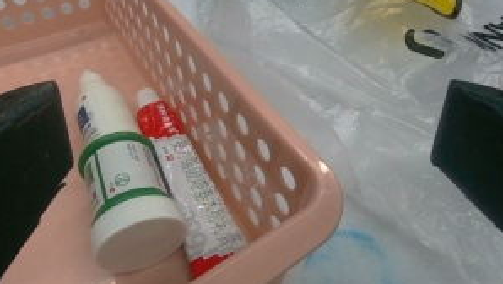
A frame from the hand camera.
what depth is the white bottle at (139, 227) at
~151 mm.
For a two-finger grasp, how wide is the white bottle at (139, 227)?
~35 mm.
